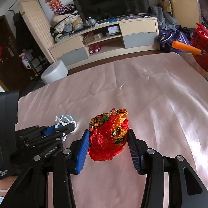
### Quick one: depth of the surface at x=88, y=76?
a) 32.7 centimeters
b) 18.1 centimeters
a)

### If I'm looking through this camera, how far away is the crinkly red-orange foil wad at x=108, y=135?
a) 6.6 centimeters
b) 10.4 centimeters
b)

### I'd like the distance from the camera to the surface at x=108, y=141.
a) 10.5 centimeters
b) 3.0 centimeters
c) 5.6 centimeters
d) 19.6 centimeters
a)

### What's the spatial distance between the crinkly red-orange foil wad at x=108, y=135 and the surface at x=88, y=76?
a) 26.0 centimeters
b) 37.5 centimeters
a)

